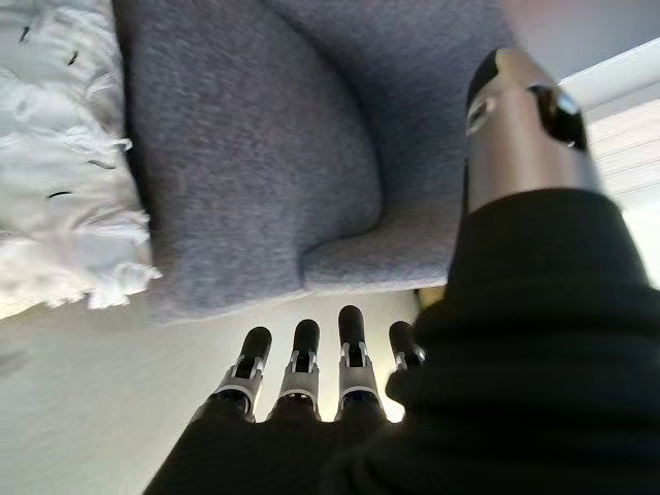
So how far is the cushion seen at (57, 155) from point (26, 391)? Approx. 41.1 centimetres
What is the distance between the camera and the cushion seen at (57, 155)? Approx. 31.7 centimetres
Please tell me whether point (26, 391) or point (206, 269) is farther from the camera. Point (26, 391)
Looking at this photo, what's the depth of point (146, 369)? Approx. 62.8 centimetres
